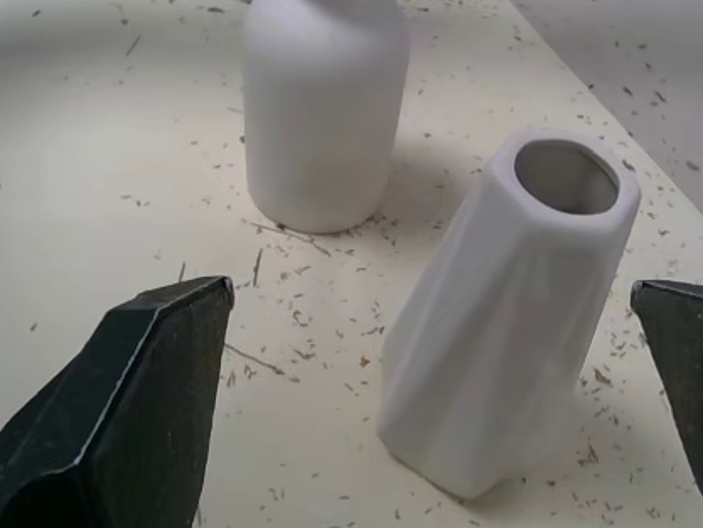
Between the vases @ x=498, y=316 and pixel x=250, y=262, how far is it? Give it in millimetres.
approximately 166 millimetres
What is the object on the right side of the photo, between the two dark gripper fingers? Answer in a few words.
A white faceted vase
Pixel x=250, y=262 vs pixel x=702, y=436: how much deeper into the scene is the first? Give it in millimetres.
approximately 242 millimetres
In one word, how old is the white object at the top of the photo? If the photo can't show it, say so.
Unknown
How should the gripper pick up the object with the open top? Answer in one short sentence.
Close the fingers gently around its sides and lift slowly, since it looks breakable and smooth.
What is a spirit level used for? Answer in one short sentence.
It shows whether a surface is perfectly horizontal or vertical.
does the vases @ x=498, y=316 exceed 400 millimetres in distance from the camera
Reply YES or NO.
NO
